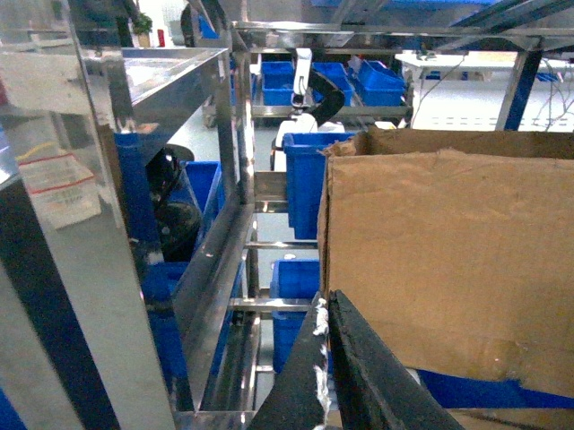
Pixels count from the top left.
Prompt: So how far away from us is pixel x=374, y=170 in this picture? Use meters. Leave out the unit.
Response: 0.280

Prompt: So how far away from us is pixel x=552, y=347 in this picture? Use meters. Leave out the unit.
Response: 0.297

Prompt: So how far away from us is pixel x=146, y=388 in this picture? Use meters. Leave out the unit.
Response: 0.218

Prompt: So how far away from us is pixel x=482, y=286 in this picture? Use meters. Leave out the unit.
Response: 0.290

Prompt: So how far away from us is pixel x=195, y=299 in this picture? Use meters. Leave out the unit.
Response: 0.465

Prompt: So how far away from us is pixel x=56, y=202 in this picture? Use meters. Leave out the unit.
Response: 0.161

